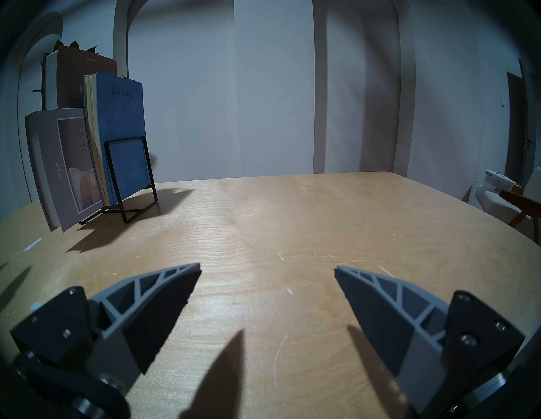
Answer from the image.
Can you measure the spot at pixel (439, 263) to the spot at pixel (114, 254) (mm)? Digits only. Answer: 404
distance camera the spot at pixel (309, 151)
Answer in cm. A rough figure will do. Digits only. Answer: 141
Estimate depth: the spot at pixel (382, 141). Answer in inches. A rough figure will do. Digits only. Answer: 64
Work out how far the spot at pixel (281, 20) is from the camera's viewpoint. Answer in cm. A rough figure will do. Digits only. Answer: 110
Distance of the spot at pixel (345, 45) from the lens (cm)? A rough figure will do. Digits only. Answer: 134
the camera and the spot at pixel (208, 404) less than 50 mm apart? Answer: no
